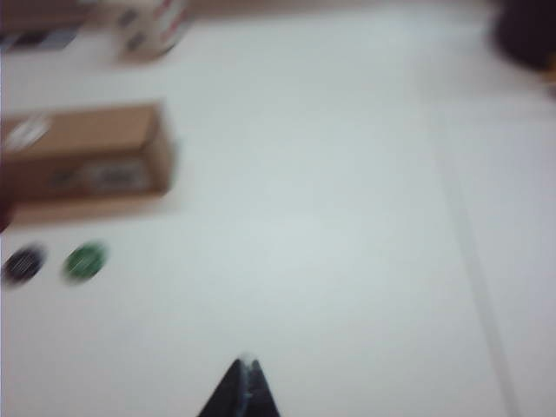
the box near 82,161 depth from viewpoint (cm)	39.0
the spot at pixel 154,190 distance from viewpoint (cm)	42.3
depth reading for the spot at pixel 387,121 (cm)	45.9
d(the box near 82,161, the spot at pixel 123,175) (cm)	3.9
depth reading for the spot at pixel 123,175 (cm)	40.5
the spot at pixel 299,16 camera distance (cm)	61.1
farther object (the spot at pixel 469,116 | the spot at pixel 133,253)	spot at pixel 469,116
